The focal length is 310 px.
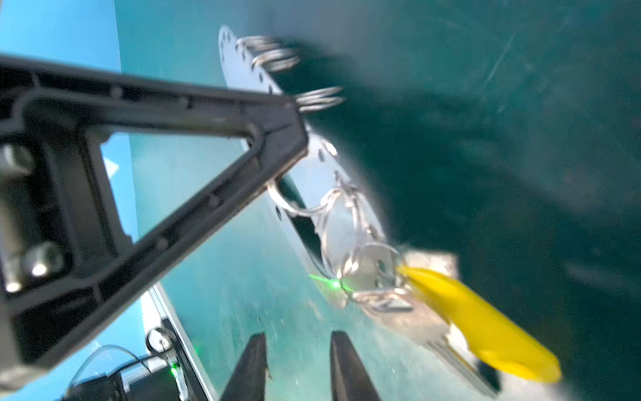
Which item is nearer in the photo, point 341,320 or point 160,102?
point 160,102

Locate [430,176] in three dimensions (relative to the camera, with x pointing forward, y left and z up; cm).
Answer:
(10.4, -3.5, 0.8)

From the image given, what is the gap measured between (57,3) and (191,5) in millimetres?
384

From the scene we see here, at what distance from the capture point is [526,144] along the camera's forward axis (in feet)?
0.273

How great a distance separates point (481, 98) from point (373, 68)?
3.9 centimetres

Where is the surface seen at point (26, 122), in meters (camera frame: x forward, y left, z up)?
(0.059, 0.062, 0.015)

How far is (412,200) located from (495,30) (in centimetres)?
5.3

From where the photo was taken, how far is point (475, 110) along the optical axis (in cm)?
9.0

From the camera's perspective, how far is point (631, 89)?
0.068 metres

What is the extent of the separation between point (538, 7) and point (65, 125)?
11.8 centimetres

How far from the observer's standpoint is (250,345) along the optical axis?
0.088 meters

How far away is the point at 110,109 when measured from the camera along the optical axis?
0.231 feet

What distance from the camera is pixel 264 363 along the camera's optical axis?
91 millimetres

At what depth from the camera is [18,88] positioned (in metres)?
0.060

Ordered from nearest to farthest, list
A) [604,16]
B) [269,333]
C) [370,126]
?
1. [604,16]
2. [370,126]
3. [269,333]

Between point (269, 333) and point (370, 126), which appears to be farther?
point (269, 333)

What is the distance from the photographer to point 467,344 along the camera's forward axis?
0.100 metres
